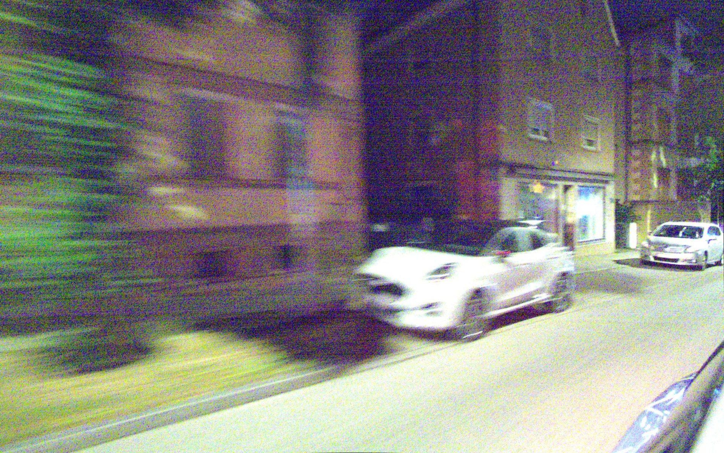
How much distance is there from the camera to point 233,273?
7184 millimetres

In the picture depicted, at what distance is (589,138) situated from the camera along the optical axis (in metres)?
16.9

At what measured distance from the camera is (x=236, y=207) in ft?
23.3

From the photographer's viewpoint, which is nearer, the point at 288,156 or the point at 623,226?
the point at 288,156

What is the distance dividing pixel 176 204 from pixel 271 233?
178 cm

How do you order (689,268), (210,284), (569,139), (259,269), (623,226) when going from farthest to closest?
(623,226), (569,139), (689,268), (259,269), (210,284)

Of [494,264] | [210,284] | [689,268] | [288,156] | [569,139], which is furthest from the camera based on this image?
[569,139]

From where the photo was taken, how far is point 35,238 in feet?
10.1

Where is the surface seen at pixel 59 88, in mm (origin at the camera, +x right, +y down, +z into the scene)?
(-2208, -953, 2776)

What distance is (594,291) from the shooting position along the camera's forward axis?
26.6 feet

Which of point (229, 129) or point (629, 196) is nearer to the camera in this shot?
point (229, 129)

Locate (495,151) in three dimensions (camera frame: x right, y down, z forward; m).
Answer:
(4.58, -2.24, 12.41)

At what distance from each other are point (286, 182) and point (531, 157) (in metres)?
9.61

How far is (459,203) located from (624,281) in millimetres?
5492

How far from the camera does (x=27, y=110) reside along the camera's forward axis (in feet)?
9.64

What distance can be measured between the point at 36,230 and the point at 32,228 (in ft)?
0.12

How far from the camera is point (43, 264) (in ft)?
9.21

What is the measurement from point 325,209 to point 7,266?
576 cm

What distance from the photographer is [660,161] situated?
21504 millimetres

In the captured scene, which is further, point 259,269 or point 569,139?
point 569,139

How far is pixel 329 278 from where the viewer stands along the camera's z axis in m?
8.23

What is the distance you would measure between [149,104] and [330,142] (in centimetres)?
533

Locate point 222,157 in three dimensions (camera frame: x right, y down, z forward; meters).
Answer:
(-2.53, -1.16, 7.02)
